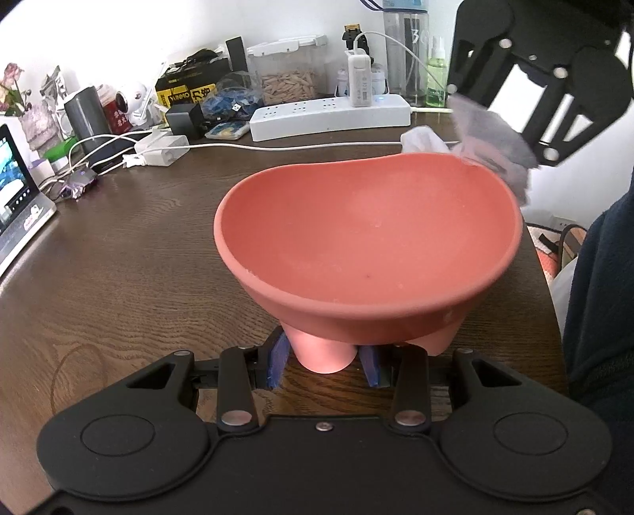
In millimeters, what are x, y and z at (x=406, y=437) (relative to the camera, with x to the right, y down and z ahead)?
(17, 37, 53)

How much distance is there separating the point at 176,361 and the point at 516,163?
0.612 ft

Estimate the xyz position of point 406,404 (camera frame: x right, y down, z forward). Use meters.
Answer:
(0.020, 0.035, 0.064)

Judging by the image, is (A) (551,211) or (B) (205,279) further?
(A) (551,211)

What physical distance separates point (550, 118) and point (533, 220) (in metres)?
0.636

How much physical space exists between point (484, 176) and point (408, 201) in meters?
0.051

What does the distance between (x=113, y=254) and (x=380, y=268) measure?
0.871 ft

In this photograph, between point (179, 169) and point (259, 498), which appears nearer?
point (259, 498)

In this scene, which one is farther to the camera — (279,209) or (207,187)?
(207,187)

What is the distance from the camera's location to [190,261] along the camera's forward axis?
22.8cm

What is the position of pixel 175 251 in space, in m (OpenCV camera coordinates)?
(-0.133, -0.009, 0.240)

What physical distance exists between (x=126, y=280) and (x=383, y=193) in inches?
8.91

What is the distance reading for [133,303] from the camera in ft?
0.668

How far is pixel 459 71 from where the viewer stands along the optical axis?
0.475ft

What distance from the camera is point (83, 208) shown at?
1.119 feet

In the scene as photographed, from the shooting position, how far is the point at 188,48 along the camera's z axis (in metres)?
0.452

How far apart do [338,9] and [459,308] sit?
544mm

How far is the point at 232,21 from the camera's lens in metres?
0.412

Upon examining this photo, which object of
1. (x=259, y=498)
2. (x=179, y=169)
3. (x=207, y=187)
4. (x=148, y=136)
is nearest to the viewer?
(x=259, y=498)

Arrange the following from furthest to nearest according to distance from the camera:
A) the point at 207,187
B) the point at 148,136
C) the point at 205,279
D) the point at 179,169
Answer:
the point at 148,136
the point at 179,169
the point at 207,187
the point at 205,279

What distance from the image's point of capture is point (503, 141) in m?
0.135

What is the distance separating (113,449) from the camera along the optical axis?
39 millimetres

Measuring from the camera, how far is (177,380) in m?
0.071
